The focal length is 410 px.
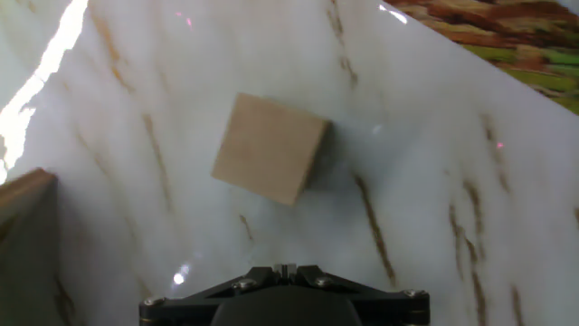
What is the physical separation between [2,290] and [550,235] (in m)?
0.458

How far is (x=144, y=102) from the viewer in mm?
330

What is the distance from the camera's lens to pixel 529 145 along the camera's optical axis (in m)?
0.288

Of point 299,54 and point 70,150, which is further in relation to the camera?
point 70,150

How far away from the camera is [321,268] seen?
32.1 centimetres

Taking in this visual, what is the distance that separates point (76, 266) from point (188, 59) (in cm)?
20.4

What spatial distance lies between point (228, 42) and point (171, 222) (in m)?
0.152

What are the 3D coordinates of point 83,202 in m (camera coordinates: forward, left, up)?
(0.348, 0.177, -0.036)

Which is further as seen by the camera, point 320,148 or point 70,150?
point 70,150

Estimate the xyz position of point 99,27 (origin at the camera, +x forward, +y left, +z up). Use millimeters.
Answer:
(330, 155, 106)

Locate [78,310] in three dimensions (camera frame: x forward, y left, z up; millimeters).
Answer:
(359, 187, -132)

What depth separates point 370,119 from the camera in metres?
0.304

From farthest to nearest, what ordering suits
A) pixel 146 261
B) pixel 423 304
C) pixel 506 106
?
pixel 146 261
pixel 506 106
pixel 423 304

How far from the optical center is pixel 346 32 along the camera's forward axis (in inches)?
11.80

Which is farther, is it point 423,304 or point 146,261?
point 146,261

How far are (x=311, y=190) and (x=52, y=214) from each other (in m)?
0.225

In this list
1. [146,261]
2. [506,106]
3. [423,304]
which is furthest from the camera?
[146,261]

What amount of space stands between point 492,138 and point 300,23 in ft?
0.529

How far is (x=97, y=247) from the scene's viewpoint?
35.0 cm

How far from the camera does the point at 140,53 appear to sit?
32.6 centimetres

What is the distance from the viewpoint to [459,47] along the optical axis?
289 mm

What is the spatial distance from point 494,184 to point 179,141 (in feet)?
0.789

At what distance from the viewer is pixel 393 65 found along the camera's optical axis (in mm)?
297
